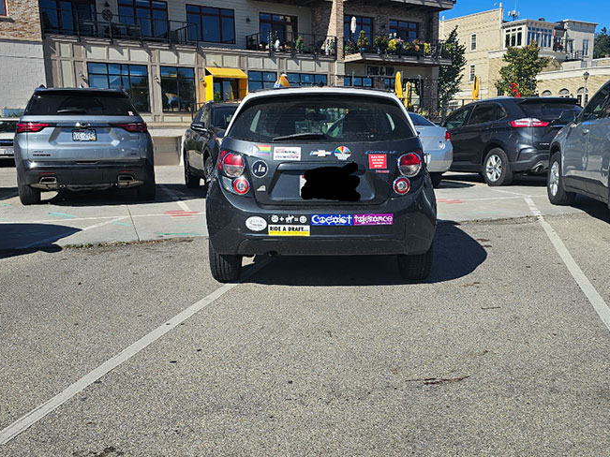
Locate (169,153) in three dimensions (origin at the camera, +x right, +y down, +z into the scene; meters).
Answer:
(-5.55, -3.08, 25.20)

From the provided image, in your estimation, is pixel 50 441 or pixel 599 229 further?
pixel 599 229

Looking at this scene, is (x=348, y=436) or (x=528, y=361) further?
(x=528, y=361)

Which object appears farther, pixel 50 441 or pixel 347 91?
pixel 347 91

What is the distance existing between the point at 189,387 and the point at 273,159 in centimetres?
200

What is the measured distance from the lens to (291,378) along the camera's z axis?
10.9ft

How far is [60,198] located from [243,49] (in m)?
25.5

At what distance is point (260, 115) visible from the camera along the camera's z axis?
4.88 meters

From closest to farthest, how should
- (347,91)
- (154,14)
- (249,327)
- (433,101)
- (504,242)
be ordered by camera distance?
(249,327) → (347,91) → (504,242) → (154,14) → (433,101)

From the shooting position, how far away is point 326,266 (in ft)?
18.9

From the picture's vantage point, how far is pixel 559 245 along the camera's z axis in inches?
262

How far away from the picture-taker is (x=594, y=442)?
261cm

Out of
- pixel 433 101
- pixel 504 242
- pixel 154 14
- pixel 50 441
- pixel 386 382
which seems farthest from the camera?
pixel 433 101

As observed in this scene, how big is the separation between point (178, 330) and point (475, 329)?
197cm

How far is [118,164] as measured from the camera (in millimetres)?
9207

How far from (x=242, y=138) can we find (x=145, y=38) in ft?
93.0

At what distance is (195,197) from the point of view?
11186 mm

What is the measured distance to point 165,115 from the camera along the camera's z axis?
31847mm

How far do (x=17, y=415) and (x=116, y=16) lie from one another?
1228 inches

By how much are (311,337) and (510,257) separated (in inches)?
117

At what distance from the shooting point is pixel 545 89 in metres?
71.0

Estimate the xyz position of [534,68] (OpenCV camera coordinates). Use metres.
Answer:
(21.19, -14.74, 56.70)

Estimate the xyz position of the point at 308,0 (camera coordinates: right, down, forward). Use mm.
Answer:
(217, -13162, 35531)
